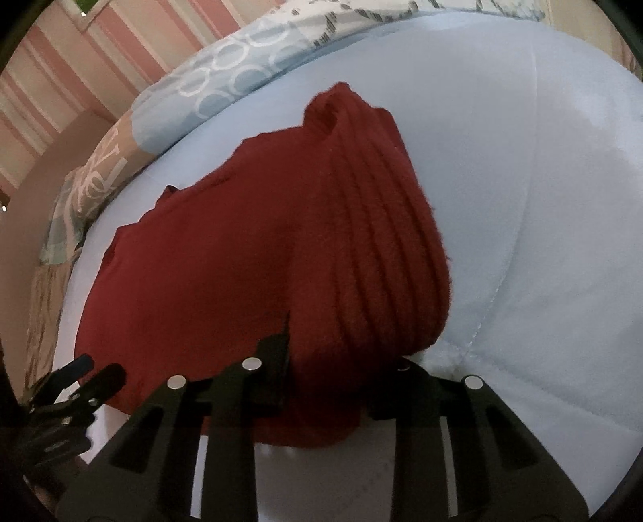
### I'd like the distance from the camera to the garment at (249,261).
14.2 cm

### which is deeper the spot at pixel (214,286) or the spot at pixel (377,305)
The spot at pixel (214,286)

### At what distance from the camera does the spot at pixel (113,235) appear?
42.6 cm

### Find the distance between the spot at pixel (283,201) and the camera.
15.6 cm

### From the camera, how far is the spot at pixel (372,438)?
9.4 cm

